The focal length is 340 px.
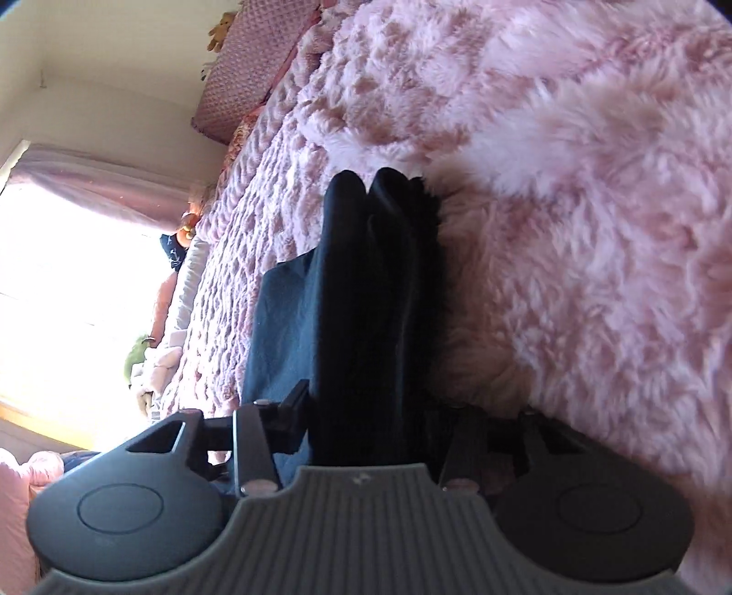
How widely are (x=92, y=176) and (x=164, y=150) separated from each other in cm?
56.3

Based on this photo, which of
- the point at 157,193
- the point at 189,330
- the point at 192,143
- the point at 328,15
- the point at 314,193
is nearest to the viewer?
the point at 314,193

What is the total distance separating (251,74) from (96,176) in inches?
47.08

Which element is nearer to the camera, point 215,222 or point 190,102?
point 215,222

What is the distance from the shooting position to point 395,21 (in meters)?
0.282

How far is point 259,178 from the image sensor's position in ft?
2.861

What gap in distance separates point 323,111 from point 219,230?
4.246ft

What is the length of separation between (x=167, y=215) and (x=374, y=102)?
2.009 metres

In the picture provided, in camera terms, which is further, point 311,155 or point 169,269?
point 169,269

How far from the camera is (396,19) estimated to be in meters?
0.280

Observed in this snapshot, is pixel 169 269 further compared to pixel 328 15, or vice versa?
pixel 169 269

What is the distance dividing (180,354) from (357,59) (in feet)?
4.885

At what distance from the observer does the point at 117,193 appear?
1.644m

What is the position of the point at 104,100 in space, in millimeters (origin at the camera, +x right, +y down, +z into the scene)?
(-2003, -1601, 1700)

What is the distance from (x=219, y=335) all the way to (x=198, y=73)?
93.29 inches

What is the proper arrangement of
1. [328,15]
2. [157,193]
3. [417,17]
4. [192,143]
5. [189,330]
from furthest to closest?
[192,143], [157,193], [189,330], [328,15], [417,17]

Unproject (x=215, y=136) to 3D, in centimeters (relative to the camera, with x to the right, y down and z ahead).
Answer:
(-112.7, -130.7, 221.2)

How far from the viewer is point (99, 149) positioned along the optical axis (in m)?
1.603

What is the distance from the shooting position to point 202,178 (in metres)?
2.015

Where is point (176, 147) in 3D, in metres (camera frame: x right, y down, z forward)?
(-1.332, -1.141, 1.994)

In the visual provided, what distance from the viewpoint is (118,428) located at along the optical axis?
51.95 inches

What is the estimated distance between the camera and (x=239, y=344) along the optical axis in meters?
0.523

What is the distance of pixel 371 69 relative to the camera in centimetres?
31.0
